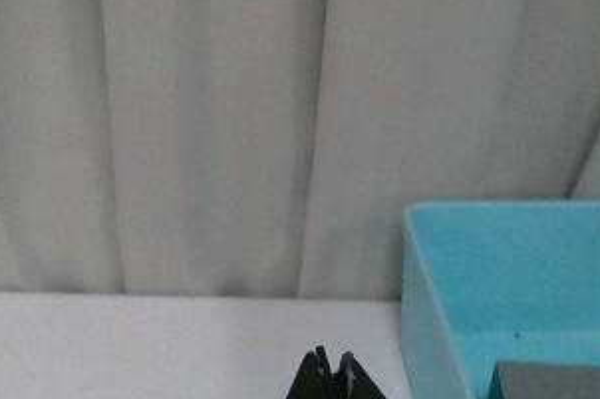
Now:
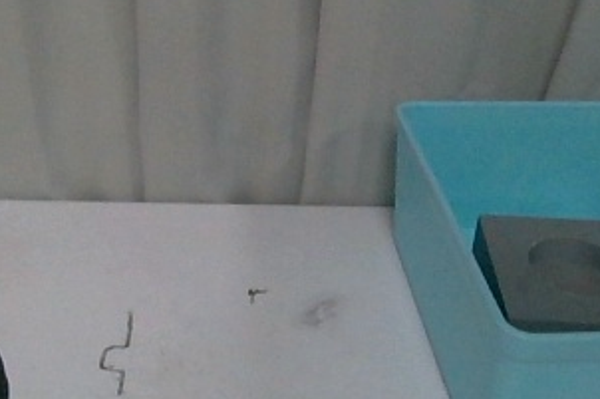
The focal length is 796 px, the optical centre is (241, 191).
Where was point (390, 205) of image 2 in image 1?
[397, 304]
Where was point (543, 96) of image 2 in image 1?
[572, 189]
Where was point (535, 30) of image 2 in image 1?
[565, 122]
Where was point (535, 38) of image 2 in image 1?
[565, 130]
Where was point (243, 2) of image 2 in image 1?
[229, 96]
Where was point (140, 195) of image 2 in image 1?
[120, 287]
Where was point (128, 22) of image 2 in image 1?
[99, 114]
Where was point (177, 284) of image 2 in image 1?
out of view
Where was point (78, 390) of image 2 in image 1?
out of view
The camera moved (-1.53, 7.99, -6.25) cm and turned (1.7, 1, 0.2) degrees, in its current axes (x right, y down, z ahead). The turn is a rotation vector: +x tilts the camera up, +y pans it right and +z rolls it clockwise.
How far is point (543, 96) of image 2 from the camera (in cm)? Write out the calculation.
Match in image 1: (572, 189)
Lens distortion: small
With the camera's turn undone = (572, 189) rotated by (-1.7, -1, -0.2) degrees = (556, 211)
Shift in y = 211 - 96 = 115 px
Pixels from centre = 211 - 191 = 20 px
Depth = (focal length · move down - pixels from centre · move ahead) / shift = (796 · 7.99 - 20 · (-6.25)) / 115 = (6360.04 - (-125)) / 115 = 6485.04 / 115 = 56.4 cm
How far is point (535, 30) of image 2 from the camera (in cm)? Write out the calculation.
Match in image 1: (565, 122)
Lens distortion: small
With the camera's turn undone = (565, 122) rotated by (-1.7, -1, -0.2) degrees = (548, 145)
Shift in y = 145 - 30 = 115 px
Pixels from centre = 145 - 191 = -46 px
Depth = (focal length · move down - pixels from centre · move ahead) / shift = (796 · 7.99 - (-46) · (-6.25)) / 115 = (6360.04 - 287.5) / 115 = 6072.54 / 115 = 52.8 cm
